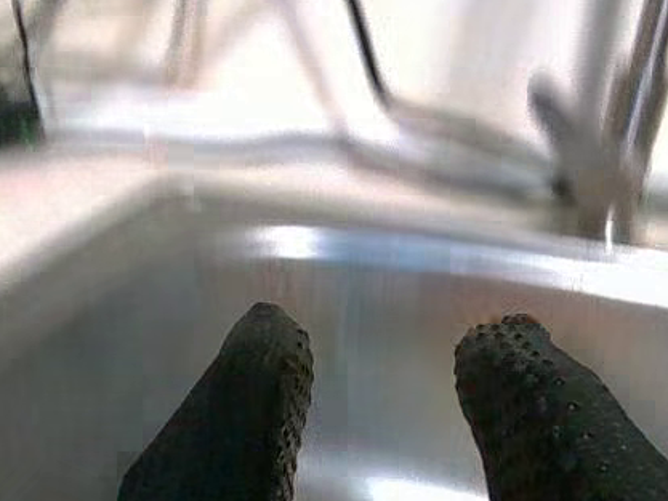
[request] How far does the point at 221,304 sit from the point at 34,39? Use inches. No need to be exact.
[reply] 10 in
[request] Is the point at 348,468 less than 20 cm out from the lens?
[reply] No
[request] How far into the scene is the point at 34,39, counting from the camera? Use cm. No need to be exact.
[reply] 47 cm
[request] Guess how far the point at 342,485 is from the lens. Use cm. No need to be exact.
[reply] 38 cm
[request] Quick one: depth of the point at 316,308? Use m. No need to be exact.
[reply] 0.36 m
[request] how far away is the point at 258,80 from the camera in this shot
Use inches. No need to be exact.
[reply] 18 in
